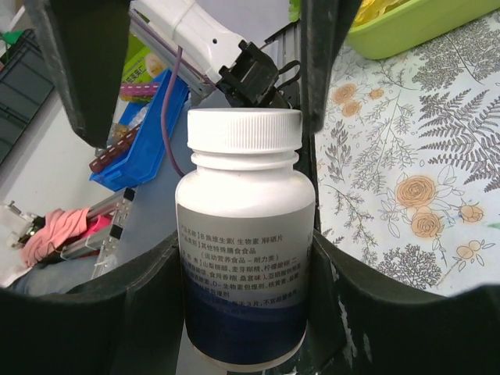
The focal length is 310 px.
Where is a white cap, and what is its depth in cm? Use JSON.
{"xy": [224, 130], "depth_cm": 8.9}
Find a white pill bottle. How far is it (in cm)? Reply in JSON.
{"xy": [245, 206], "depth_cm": 9.1}
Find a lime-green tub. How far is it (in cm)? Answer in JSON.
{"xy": [417, 21], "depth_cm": 39.0}
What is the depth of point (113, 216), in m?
0.764
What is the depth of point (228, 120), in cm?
8.8
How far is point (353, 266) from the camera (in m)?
0.093
